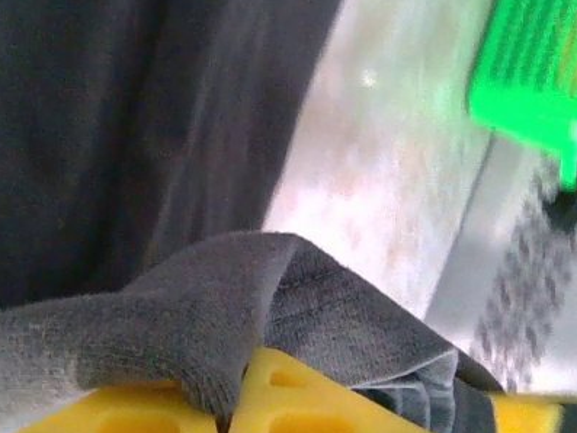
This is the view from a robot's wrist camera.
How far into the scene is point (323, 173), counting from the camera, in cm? 33.8 cm
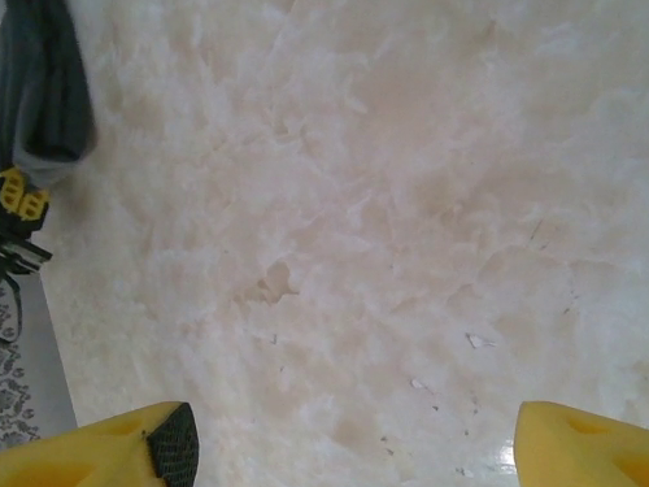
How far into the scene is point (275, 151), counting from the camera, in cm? 35.2 cm
